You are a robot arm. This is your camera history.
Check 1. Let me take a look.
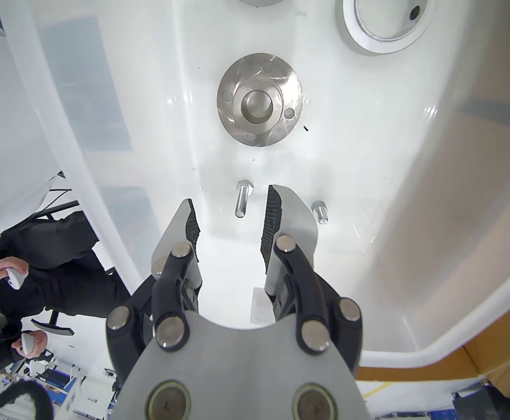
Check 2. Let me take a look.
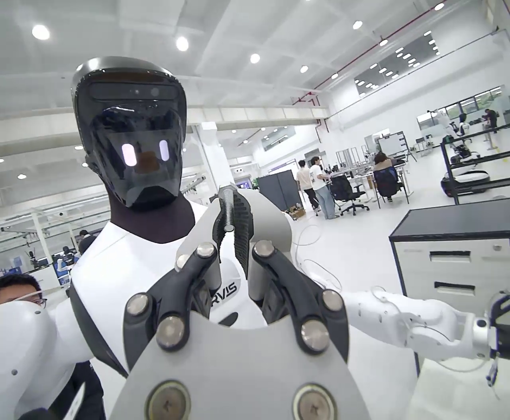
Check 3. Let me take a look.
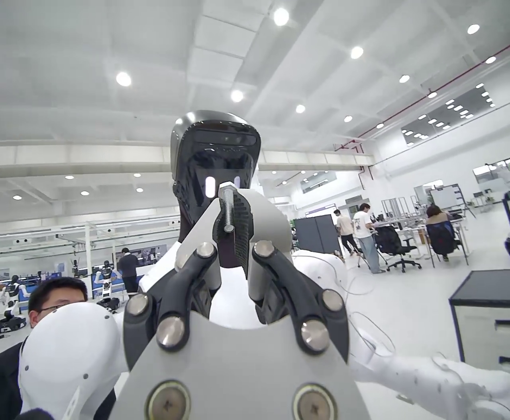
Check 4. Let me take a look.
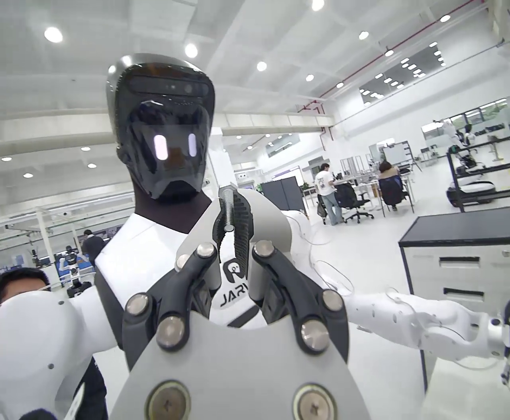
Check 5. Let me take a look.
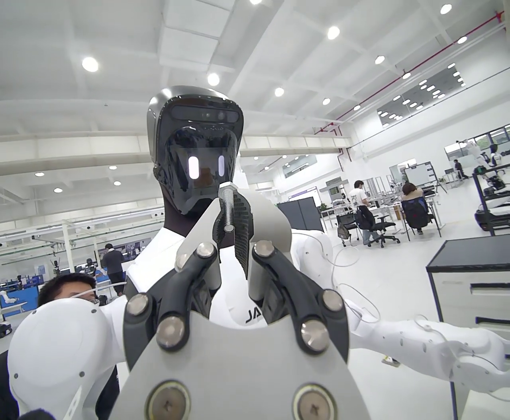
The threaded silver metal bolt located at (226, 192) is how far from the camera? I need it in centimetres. 12.6 centimetres
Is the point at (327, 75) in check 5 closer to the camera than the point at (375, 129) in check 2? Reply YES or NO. YES
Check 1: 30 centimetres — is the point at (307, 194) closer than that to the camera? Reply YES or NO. YES
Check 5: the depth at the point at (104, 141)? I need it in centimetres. 419.0 centimetres
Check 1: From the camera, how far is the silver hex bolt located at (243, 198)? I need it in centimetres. 16.0 centimetres
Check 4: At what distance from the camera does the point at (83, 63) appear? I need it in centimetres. 310.1 centimetres
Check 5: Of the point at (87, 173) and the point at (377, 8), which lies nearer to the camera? The point at (377, 8)
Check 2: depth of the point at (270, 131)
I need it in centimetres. 684.5 centimetres
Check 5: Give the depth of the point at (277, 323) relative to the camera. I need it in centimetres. 6.1 centimetres
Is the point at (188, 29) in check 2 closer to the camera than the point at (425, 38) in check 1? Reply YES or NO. NO
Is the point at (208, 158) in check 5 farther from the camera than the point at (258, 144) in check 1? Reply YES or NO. YES
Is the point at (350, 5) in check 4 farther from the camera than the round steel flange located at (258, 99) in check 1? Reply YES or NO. YES
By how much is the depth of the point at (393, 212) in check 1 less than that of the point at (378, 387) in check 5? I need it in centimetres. 84.5 centimetres
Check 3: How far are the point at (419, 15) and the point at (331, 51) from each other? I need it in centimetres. 174.9 centimetres
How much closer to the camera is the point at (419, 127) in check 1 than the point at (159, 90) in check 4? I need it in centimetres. 13.8 centimetres
